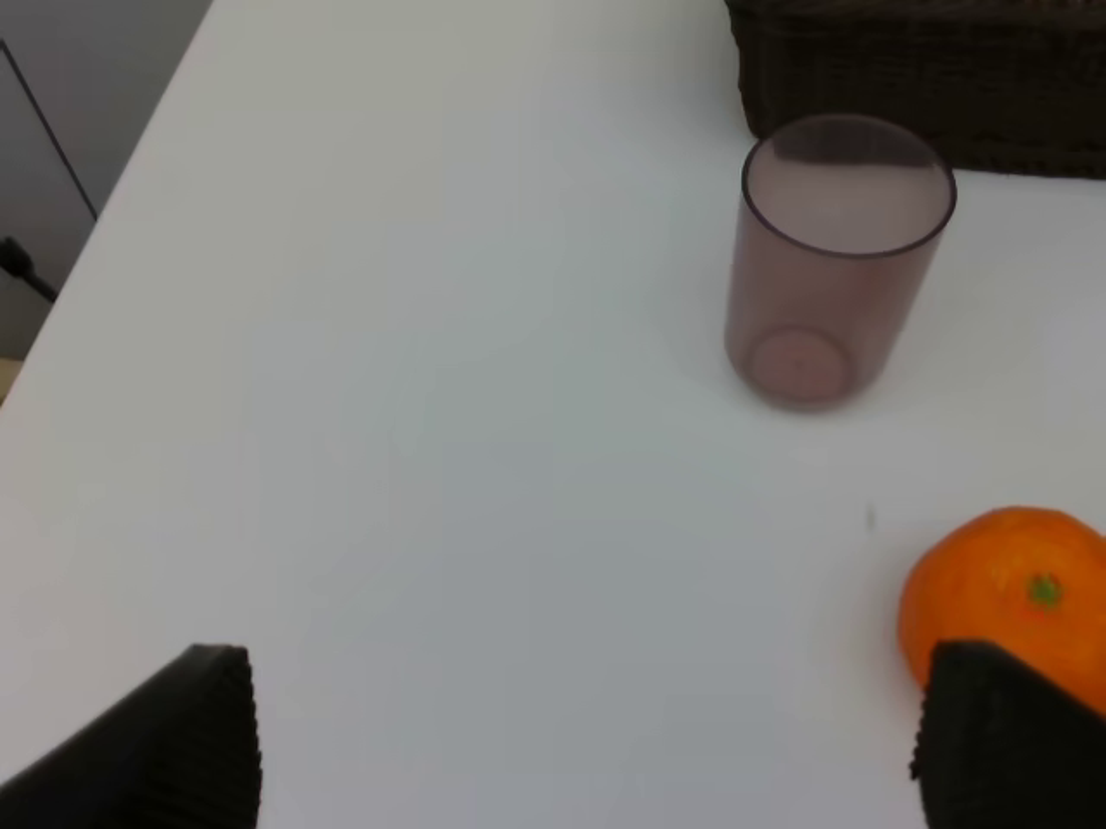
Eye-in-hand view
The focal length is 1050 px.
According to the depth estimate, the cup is 33.6 centimeters from the camera.
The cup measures 6.9 centimeters across.
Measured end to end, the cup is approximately 11.1 centimeters.
